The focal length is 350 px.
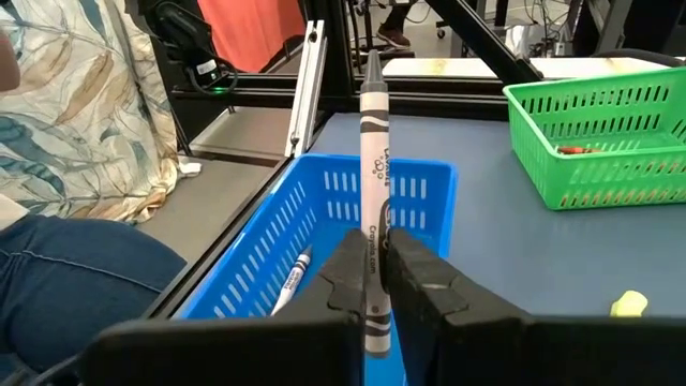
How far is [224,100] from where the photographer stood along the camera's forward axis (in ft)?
1.706

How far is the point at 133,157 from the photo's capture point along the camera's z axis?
1687 millimetres

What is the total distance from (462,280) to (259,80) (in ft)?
1.660

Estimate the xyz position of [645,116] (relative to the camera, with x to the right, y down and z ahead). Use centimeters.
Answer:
(26.1, -6.5, 30.0)

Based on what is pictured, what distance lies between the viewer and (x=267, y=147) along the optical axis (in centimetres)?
199.3

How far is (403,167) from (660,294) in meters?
0.162

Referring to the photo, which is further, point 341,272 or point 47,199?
point 47,199

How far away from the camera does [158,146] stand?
1.803 metres

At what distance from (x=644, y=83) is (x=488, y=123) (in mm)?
129

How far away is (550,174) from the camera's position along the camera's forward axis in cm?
23.2

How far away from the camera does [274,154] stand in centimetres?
191.3

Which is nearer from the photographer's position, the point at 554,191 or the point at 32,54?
the point at 554,191

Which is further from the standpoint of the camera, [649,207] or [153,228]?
[153,228]

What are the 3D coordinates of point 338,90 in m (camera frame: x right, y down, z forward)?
(-0.007, -0.124, 0.432)

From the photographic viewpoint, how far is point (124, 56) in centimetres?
156.1

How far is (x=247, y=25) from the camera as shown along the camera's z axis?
2.538m

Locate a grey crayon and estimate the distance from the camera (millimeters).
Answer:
(373, 183), 102 millimeters

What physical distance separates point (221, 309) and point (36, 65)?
5.455 feet
